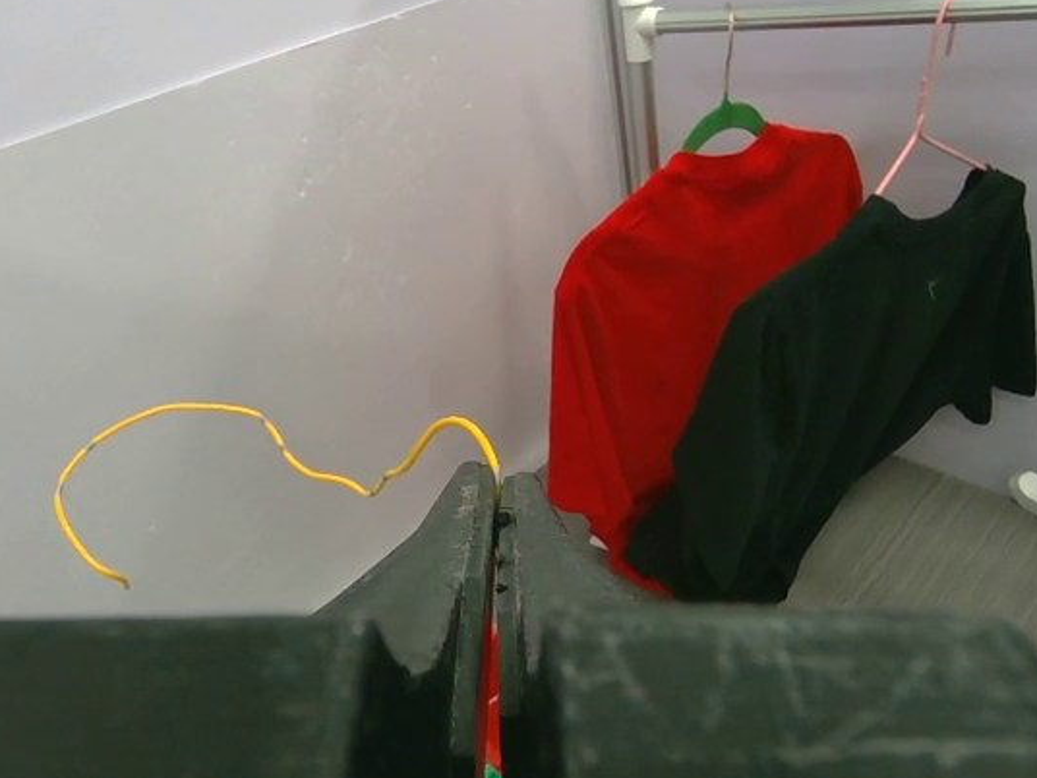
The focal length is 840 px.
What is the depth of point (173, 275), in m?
0.72
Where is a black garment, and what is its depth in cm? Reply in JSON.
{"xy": [883, 335], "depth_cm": 72.3}
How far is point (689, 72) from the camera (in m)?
0.95
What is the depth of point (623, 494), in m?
0.80
